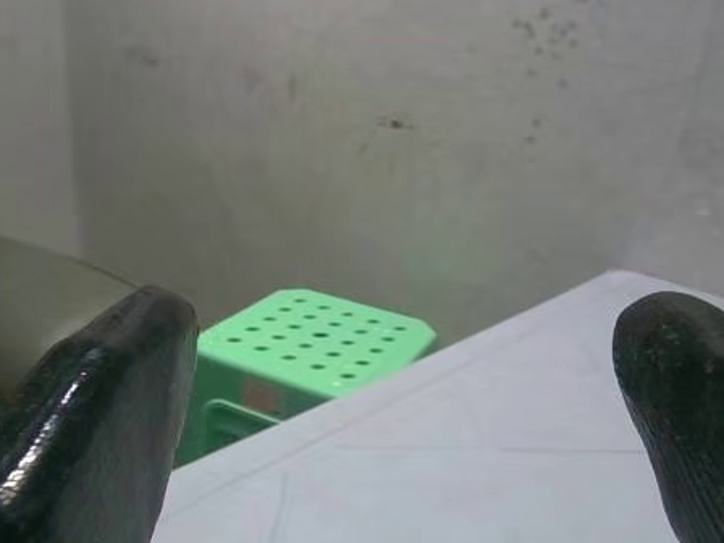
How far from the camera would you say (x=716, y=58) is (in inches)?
29.61

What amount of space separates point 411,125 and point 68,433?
878 mm

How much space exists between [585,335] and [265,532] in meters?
0.390

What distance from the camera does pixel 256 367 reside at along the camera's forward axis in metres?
0.744

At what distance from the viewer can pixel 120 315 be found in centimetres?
8.4

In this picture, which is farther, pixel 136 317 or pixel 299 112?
pixel 299 112

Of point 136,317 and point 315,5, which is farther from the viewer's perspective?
point 315,5

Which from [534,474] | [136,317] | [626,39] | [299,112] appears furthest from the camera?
[299,112]

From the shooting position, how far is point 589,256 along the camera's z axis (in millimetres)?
821

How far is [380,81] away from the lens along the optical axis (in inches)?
36.39

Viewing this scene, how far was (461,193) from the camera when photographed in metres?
0.884

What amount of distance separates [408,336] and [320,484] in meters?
0.526

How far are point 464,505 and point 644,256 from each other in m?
0.576

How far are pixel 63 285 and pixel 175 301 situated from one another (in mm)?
883

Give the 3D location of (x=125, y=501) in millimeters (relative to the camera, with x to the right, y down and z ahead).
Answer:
(-26, 26, 72)

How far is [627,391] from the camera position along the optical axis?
0.099 meters

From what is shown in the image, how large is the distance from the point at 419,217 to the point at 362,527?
0.663m

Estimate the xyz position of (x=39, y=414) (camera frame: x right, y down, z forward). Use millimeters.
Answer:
(-31, 14, 62)

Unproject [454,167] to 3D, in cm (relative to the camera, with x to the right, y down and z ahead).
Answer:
(12.4, -13.9, 88.3)

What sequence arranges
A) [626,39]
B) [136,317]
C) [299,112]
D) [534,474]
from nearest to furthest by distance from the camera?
[136,317]
[534,474]
[626,39]
[299,112]

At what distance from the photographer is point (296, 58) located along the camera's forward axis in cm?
100.6

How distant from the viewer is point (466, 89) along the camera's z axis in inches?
33.79

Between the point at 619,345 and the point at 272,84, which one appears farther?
the point at 272,84
